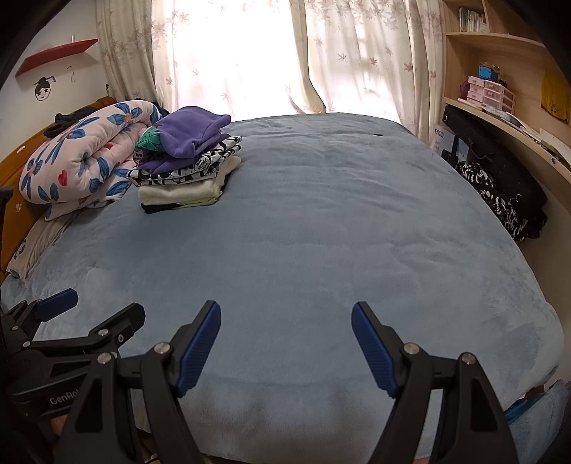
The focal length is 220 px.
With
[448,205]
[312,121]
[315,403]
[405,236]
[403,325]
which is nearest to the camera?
[315,403]

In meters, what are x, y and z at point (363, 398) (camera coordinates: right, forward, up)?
(0.095, 0.208, -0.188)

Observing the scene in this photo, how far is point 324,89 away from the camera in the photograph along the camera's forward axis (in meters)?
1.025

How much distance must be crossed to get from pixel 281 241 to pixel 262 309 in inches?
5.99

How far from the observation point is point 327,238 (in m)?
0.426

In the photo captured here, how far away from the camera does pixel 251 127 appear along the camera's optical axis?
102.7 centimetres

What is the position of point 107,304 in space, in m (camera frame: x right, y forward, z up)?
(-0.367, 0.323, -0.121)

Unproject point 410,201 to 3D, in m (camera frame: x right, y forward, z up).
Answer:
(0.325, 0.493, 0.117)

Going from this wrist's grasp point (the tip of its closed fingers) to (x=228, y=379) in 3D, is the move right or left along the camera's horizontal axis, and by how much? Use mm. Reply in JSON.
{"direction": "left", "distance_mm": 76}

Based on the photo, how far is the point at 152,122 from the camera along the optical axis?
83.2 centimetres

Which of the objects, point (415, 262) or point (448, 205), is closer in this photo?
point (415, 262)

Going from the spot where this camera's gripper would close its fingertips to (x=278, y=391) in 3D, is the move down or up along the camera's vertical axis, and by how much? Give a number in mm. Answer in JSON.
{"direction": "down", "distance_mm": 143}

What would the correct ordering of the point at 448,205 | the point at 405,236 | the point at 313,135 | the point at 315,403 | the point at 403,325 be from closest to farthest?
the point at 315,403 < the point at 403,325 < the point at 405,236 < the point at 448,205 < the point at 313,135

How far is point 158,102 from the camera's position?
104.8 centimetres

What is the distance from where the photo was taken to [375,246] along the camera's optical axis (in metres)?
0.400

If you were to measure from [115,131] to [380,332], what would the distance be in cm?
103.4

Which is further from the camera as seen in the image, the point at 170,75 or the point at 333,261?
the point at 170,75

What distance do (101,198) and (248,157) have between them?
2.063 ft

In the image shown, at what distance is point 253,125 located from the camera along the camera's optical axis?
106.5 cm

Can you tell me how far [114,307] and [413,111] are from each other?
1.602 m

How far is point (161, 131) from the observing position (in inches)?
17.28

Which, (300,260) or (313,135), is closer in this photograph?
(300,260)

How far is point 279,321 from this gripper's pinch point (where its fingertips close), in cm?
19.0

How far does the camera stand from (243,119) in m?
1.200

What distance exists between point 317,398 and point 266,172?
0.599m

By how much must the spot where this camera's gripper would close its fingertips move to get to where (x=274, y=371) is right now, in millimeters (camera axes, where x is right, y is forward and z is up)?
(-16, 118, -125)

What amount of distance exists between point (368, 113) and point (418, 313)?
1282 mm
